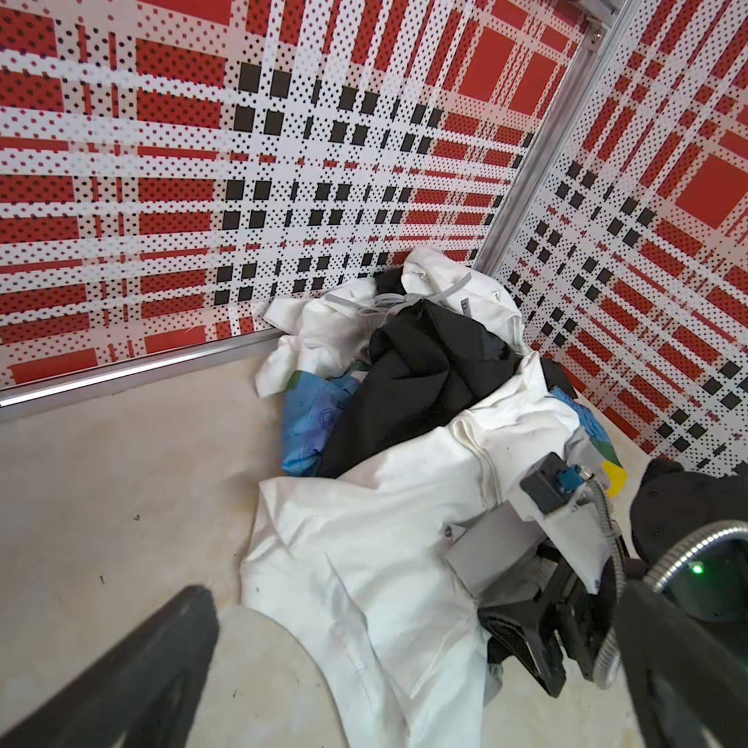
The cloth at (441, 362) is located 34.0 centimeters from the end effector's fingertips.
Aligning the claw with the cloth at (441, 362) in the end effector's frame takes 3.3 centimeters right and 9.8 centimeters down.
